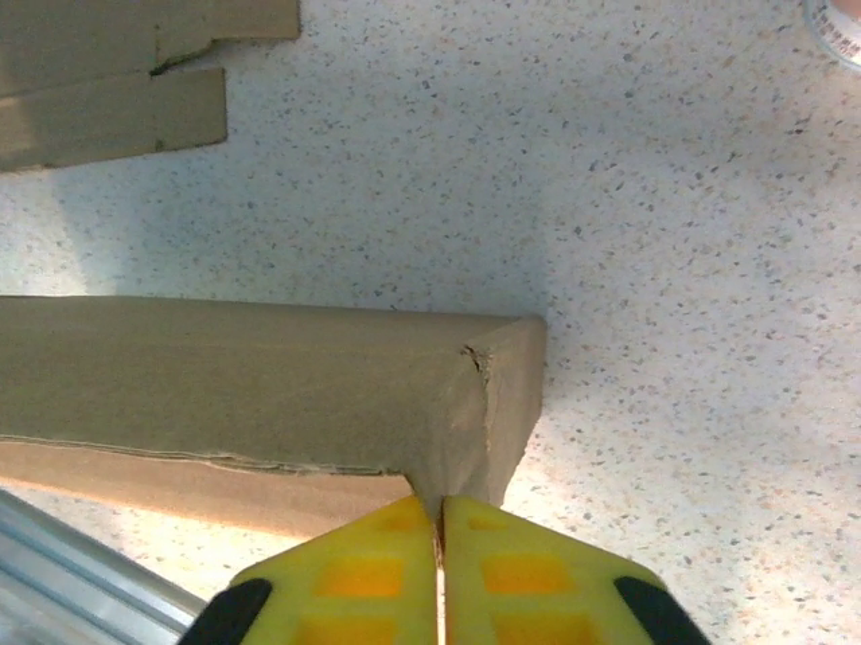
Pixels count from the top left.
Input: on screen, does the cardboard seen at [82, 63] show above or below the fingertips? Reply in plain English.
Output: In the 2D image, the cardboard seen at [82, 63] is above the fingertips.
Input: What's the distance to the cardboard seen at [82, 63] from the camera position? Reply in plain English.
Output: It's 33.7 cm away.
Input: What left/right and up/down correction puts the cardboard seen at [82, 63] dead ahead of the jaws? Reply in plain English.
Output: Move 22.9 cm to the left and 7.7 cm up to align with the cardboard seen at [82, 63].
